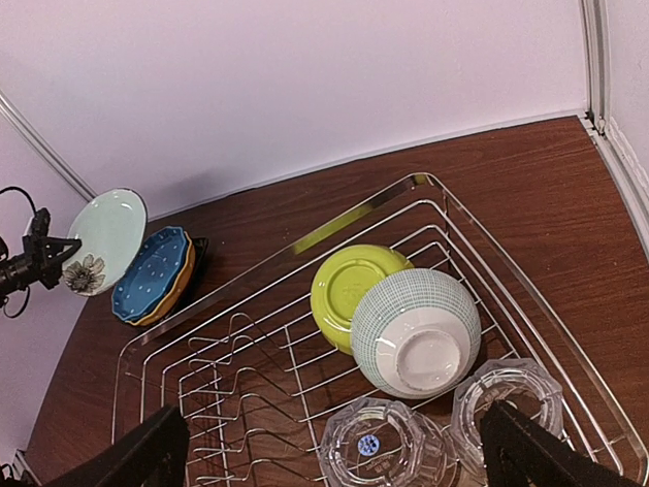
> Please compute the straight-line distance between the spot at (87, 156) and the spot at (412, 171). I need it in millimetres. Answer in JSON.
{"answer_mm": 794}
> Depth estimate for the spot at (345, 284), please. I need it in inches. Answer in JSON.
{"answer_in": 12.0}
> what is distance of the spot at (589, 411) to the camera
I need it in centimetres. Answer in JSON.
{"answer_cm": 20.5}
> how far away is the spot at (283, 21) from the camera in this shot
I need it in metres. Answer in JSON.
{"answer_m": 0.438}
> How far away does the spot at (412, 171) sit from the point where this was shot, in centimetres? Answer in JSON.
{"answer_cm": 49.0}
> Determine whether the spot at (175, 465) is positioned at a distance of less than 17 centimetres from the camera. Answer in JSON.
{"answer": true}
